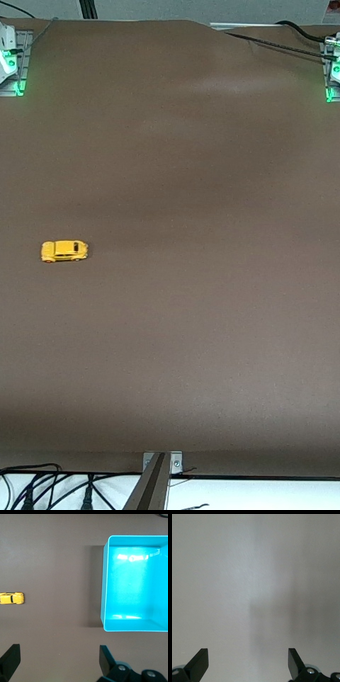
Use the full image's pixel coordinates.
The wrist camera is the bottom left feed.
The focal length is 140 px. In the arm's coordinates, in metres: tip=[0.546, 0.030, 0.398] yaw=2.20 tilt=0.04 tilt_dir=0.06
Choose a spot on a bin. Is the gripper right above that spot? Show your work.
Bin: pixel (135, 625)
Where the gripper would land: (68, 598)
Offset right in the picture ≈ 0.257 m
Offset up in the picture ≈ -0.099 m
Picture right, in the arm's axes = (cos(yaw), sin(yaw)) = (cos(2.20), sin(2.20)) = (-0.589, 0.808)
Picture up, in the arm's axes = (-sin(yaw), cos(yaw)) = (-0.808, -0.589)
Move = offset right × picture right + offset up × picture up = 0.257 × (-0.589, 0.808) + (-0.099) × (-0.808, -0.589) = (-0.071, 0.266) m
Target = tip + move = (0.546, 0.030) + (-0.071, 0.266) = (0.475, 0.296) m
Length of the move = √((-0.071)² + 0.266²) = 0.275 m
Lined up (within 0.02 m)? 0.275 ≥ 0.02, so no
